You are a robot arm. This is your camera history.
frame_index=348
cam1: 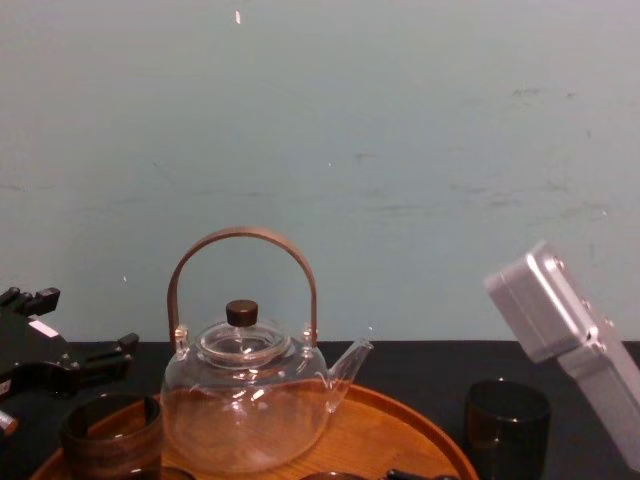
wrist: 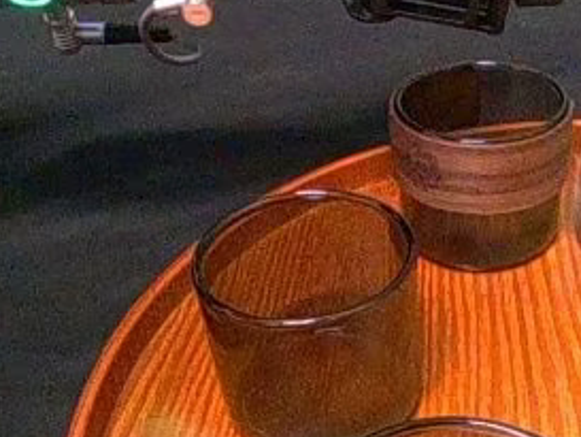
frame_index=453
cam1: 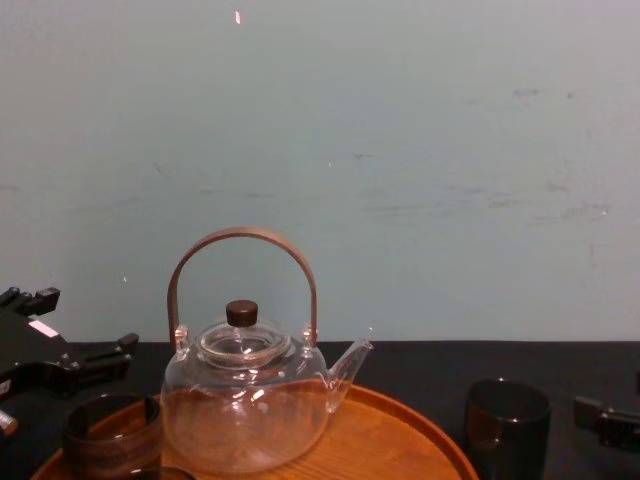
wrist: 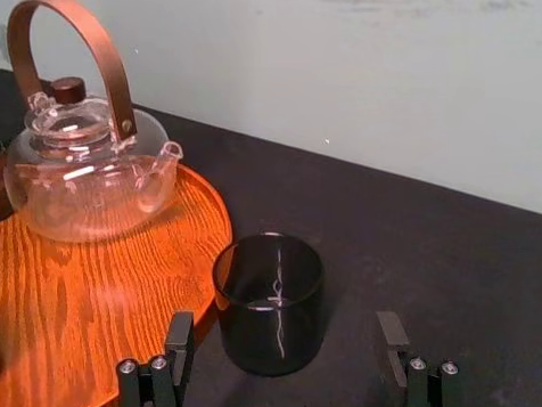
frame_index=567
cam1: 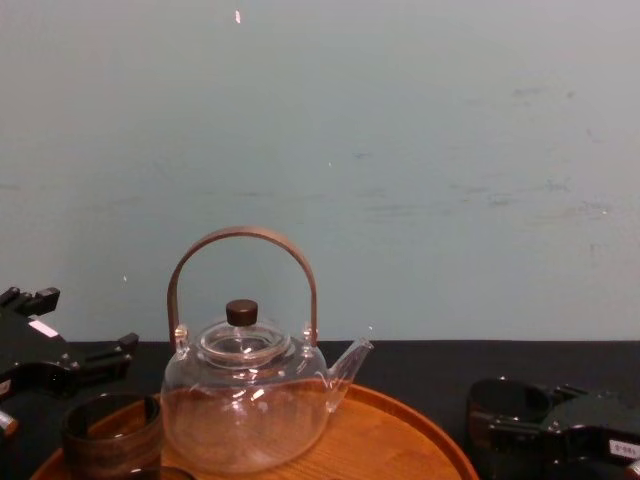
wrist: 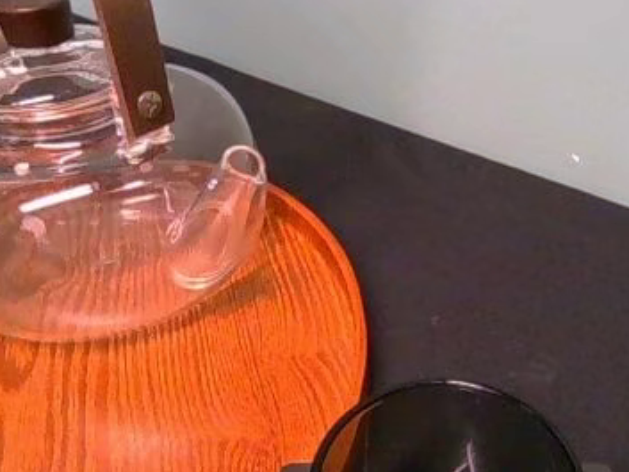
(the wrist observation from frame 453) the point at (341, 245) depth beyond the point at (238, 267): 3.1in
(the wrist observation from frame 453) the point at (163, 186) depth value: 14.2in
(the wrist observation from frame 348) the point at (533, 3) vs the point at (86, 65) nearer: The point at (533, 3)
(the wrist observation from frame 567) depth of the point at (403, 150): 16.9in
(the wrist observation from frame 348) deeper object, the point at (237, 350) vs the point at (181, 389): The point at (181, 389)
